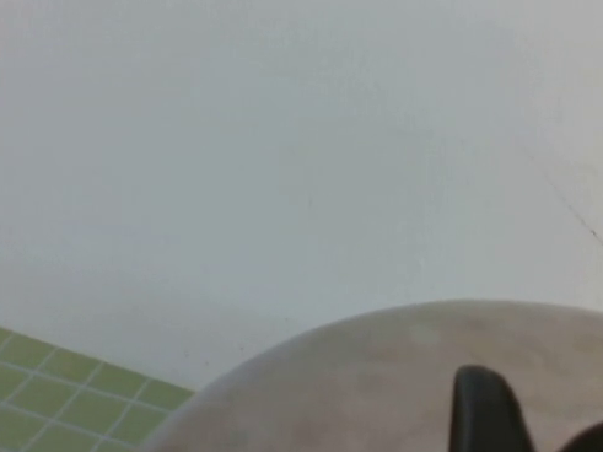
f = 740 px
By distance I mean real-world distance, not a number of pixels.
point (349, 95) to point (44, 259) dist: 32.1 cm
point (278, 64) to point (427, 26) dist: 9.7 cm
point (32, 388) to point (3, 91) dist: 24.1 cm
